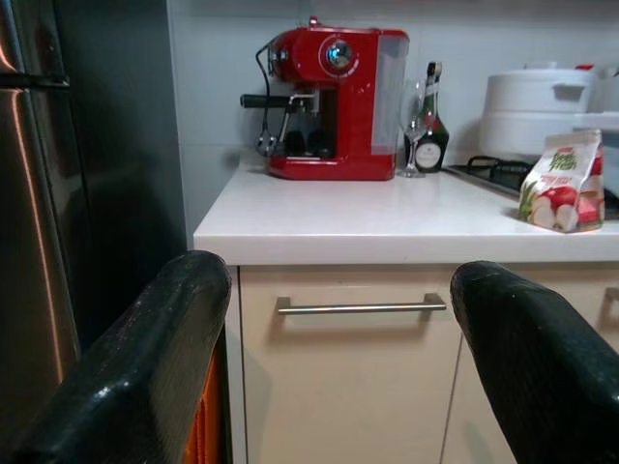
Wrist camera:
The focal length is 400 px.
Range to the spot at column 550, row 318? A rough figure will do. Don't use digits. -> three inches
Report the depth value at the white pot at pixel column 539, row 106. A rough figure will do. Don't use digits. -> twenty-nine inches
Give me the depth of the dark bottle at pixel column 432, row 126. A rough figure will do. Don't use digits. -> thirty-four inches
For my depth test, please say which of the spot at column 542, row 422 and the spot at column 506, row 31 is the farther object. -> the spot at column 506, row 31
